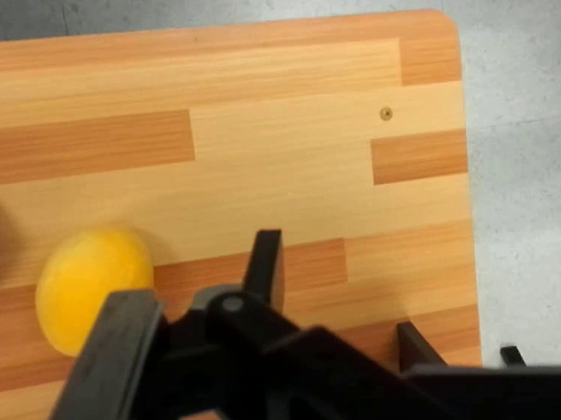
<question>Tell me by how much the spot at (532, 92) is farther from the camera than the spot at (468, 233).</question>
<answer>0.643 metres</answer>
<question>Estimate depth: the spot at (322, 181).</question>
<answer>0.338 metres</answer>
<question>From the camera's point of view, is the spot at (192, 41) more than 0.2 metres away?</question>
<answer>yes</answer>
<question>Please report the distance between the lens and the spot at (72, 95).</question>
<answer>0.318 metres</answer>
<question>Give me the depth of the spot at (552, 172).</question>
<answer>1.026 metres</answer>
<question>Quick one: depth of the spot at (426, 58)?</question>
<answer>0.332 metres</answer>
